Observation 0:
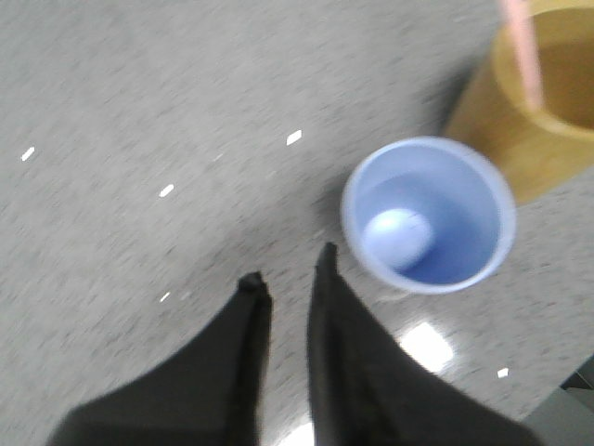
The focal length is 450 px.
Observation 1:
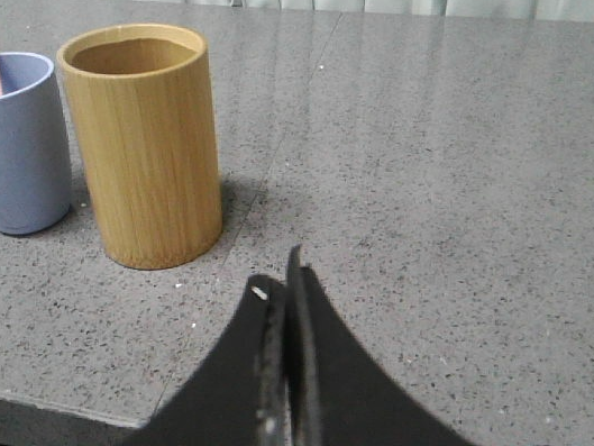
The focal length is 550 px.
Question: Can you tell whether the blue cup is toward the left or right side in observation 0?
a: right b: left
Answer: a

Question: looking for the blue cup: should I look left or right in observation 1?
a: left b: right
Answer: a

